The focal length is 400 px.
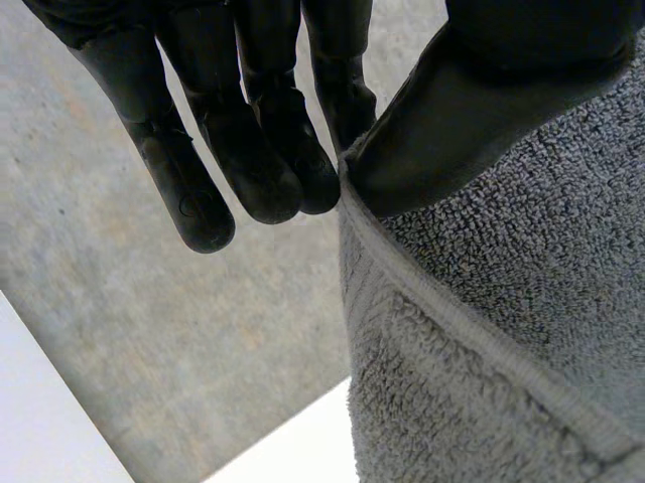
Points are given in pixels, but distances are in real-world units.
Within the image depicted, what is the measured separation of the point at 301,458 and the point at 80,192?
508 mm

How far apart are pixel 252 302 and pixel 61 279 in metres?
0.284

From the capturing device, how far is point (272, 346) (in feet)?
2.151

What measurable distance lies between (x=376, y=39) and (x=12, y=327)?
744mm

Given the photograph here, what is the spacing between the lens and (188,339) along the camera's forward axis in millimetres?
625

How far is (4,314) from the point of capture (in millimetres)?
557

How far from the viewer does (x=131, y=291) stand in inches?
23.87

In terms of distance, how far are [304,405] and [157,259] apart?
34.1 cm

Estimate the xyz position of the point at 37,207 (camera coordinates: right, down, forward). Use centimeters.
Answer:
(-42.2, -5.5, 57.9)

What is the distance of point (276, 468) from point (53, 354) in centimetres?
36.9

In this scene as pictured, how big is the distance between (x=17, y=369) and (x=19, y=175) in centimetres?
27.6

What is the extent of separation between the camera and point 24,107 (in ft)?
1.895

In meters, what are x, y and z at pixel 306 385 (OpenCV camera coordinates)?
(-0.028, 0.239, 0.668)

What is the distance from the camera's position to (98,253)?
23.49 inches

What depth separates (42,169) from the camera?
22.88 inches

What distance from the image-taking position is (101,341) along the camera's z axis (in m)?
0.595

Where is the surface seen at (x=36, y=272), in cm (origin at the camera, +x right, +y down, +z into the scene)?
(-42.2, 4.0, 57.6)

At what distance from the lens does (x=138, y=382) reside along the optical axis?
606 millimetres
